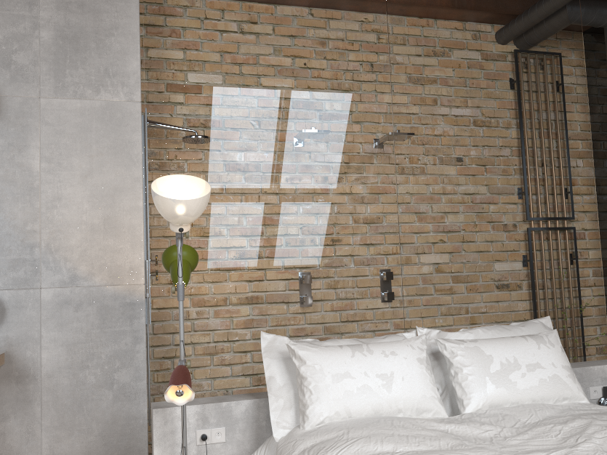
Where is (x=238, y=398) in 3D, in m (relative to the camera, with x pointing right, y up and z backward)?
(-0.32, -0.86, -3.26)

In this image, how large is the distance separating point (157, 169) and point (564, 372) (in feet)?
7.68

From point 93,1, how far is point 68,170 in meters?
1.07

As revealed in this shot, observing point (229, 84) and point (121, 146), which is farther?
point (121, 146)

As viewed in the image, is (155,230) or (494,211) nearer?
(155,230)

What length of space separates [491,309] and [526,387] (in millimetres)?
770

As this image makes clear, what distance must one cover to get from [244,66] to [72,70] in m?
1.14

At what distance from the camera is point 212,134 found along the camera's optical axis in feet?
11.5

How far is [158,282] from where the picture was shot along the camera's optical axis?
3347 mm

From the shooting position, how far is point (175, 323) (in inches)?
132

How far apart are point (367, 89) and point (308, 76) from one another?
36 centimetres

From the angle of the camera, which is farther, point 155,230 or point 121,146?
point 121,146

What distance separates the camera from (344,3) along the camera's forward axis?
12.4ft

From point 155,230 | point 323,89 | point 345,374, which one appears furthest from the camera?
point 323,89

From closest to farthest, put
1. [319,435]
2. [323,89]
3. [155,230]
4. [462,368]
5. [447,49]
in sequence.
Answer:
1. [319,435]
2. [462,368]
3. [155,230]
4. [323,89]
5. [447,49]

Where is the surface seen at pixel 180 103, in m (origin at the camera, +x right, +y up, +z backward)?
(-0.65, 0.66, -3.48)

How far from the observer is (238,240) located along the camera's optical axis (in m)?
3.48

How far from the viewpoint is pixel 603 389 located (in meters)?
3.71

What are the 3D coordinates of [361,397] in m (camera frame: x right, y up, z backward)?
(0.26, -0.77, -2.90)

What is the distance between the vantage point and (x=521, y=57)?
13.4ft

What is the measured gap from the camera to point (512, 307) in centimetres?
388

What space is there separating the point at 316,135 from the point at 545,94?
1588 millimetres

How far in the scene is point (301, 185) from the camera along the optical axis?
11.8 feet
